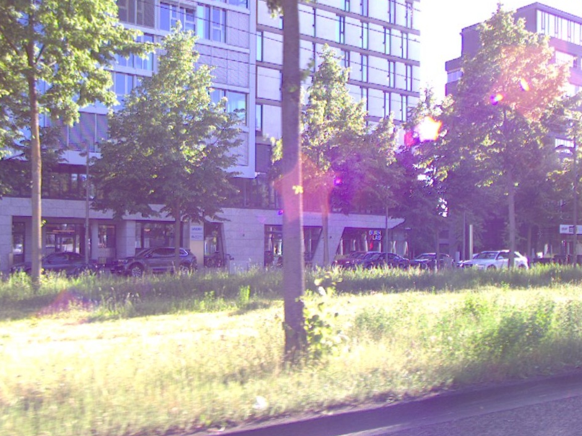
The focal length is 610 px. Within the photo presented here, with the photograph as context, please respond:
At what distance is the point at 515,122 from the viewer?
28.5 meters

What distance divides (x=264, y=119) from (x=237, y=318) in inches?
1623

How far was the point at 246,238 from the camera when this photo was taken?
49.2 m

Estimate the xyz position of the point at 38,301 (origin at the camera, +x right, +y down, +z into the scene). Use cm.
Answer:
(-556, 176, 1284)

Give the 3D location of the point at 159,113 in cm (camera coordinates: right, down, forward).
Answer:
(-657, -501, 3001)

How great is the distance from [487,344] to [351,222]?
162ft

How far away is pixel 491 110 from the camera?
2516 centimetres

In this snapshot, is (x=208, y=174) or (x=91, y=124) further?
(x=91, y=124)

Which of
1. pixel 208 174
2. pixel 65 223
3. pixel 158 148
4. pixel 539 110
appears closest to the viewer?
pixel 539 110

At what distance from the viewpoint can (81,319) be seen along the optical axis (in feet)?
32.6

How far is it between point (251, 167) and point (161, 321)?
37406 millimetres

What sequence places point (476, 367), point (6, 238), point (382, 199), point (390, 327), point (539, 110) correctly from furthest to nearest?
point (6, 238)
point (382, 199)
point (539, 110)
point (390, 327)
point (476, 367)

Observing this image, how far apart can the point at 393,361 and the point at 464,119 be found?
21.1 metres

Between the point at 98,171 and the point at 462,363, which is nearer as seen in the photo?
the point at 462,363

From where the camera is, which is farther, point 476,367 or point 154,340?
point 154,340

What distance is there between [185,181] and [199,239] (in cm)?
1614

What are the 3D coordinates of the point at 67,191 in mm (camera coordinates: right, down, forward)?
(-17607, -2054, 46316)

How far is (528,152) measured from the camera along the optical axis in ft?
92.6

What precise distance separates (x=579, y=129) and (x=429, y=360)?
30.9 m

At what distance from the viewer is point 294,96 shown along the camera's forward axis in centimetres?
641

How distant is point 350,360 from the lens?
21.6 feet

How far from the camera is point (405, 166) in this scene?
42.7 metres

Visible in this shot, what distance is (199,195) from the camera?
31167 mm
